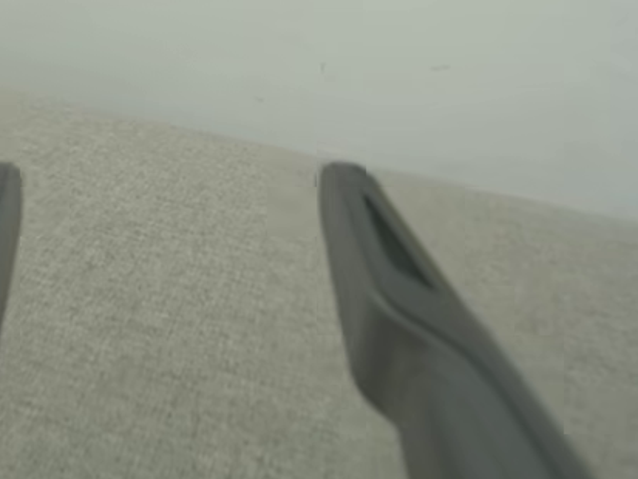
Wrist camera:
How far is pixel [96, 130] from me, looking through this camera?
[A] 16.7cm [B] 56.1cm [C] 30.6cm [D] 102.7cm
[C]

Please report the distance between the lens and pixel [402, 3].
[A] 71.0cm [B] 46.8cm [C] 20.3cm [D] 30.8cm
[B]

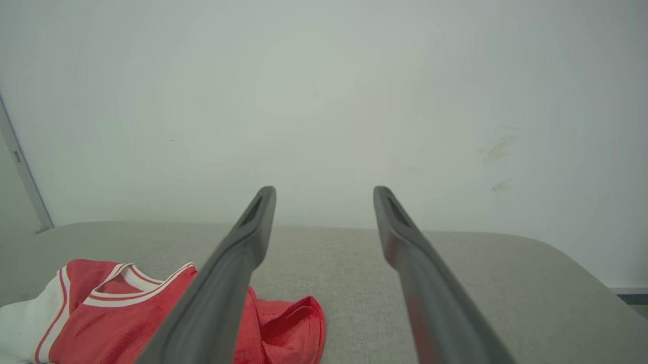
How far is pixel [362, 136] from me, looking through this camera?
[A] 117.7cm [B] 60.5cm
[B]

Please report the distance between the lens and pixel [77, 117].
[A] 70.6cm [B] 41.0cm [C] 23.8cm
[A]

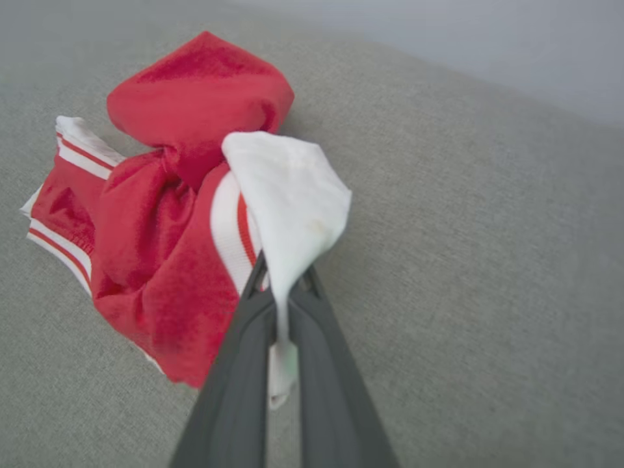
How far is pixel [95, 158] from me, looking through this camera?
[A] 5.3cm [B] 38.8cm [C] 10.3cm [D] 20.0cm
[D]

Please report the distance between the lens and pixel [345, 81].
[A] 13.2cm [B] 29.0cm [C] 6.0cm [D] 63.7cm
[B]

